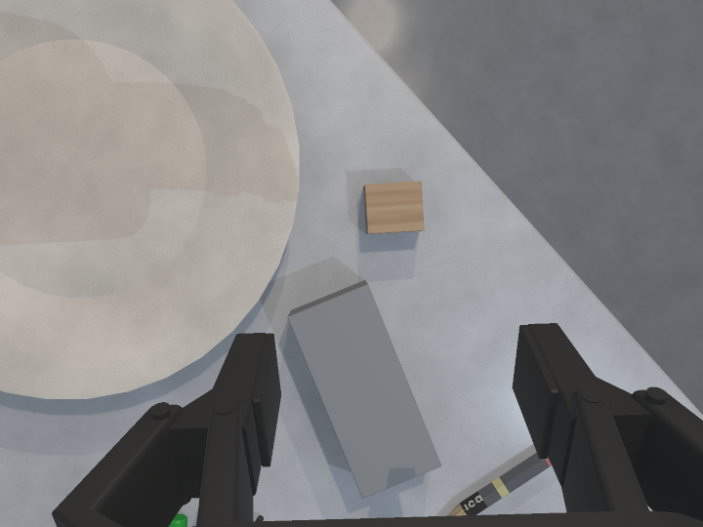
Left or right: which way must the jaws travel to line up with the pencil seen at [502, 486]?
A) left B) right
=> B
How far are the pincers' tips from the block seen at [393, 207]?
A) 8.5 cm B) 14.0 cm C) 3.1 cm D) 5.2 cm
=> B
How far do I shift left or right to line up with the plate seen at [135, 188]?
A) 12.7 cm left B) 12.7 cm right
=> A
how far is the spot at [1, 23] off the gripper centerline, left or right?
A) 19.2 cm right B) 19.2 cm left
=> B
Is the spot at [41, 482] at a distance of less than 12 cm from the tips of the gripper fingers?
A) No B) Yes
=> A
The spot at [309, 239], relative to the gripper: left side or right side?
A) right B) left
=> B
